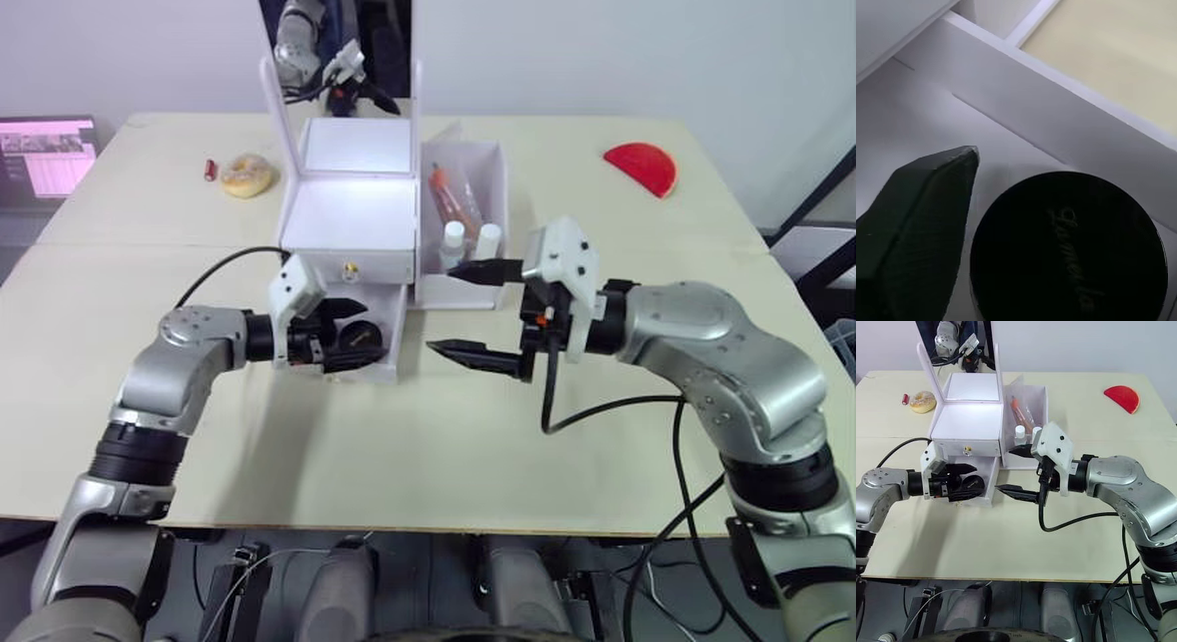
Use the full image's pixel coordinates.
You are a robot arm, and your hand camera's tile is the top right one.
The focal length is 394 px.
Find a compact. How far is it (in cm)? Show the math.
Location: (1067, 263)
Edges: (972, 270), (1167, 270)
Span in the image = 1167 - 972 = 195 px
Physical span ≈ 4.3 cm
Distance from the camera = focal length · physical span / span in the image = 394 · 4.3 / 195 = 8.7 cm
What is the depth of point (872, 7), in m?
0.095
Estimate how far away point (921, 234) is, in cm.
6.1
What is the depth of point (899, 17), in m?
0.105
